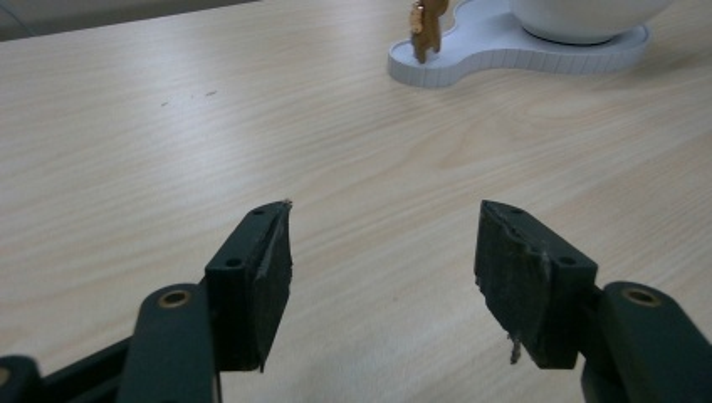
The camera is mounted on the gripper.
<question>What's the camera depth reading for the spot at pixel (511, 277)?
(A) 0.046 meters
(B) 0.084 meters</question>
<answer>B</answer>
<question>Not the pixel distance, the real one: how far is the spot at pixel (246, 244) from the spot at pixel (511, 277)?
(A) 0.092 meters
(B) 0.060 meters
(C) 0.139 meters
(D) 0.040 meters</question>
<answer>B</answer>
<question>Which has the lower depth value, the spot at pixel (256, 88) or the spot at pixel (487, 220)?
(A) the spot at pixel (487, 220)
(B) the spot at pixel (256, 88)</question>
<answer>A</answer>
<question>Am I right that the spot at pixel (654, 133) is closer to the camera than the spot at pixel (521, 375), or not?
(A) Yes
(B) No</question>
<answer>B</answer>
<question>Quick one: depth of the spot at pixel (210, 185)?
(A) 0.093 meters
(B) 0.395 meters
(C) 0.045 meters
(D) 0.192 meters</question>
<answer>D</answer>
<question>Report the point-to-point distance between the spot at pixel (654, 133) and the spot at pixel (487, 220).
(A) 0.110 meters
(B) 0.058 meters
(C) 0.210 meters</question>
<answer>C</answer>
